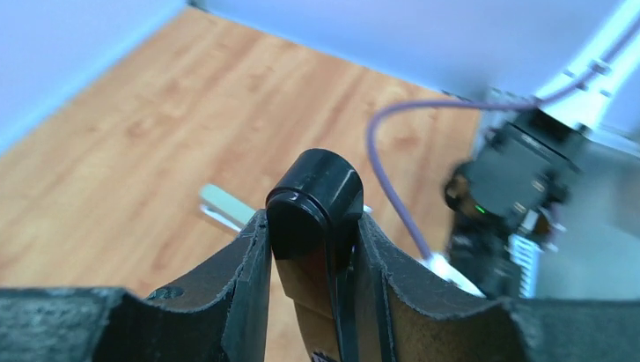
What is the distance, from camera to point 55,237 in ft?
1.767

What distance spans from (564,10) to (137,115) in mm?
760

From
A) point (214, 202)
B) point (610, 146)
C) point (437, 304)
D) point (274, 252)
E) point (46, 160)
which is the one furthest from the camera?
point (610, 146)

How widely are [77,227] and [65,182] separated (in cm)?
9.0

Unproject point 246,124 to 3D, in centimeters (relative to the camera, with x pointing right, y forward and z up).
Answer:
(-13.3, 69.0, 10.3)

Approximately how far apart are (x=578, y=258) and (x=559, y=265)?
0.038m

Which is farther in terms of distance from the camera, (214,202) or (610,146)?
(610,146)

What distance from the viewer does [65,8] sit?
2.115 feet

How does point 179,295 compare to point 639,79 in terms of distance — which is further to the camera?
point 639,79

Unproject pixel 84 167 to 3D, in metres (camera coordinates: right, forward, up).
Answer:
(-0.382, 0.609, 0.022)

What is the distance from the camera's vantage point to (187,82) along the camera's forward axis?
742 millimetres

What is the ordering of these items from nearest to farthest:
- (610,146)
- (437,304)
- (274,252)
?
(437,304), (274,252), (610,146)

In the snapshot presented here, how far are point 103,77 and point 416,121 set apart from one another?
61.4cm

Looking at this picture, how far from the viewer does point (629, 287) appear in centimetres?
55.8

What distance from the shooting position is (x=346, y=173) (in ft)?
0.416

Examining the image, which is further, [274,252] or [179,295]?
[274,252]

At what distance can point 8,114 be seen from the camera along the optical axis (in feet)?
2.046

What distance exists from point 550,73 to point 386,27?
1.083 feet

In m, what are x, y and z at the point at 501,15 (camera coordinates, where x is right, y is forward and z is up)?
(0.326, 0.676, 0.298)

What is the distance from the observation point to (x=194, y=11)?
0.879m

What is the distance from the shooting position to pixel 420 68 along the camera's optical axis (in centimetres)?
82.6

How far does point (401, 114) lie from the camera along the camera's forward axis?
2.406 feet

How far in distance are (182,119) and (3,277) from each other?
0.349 m
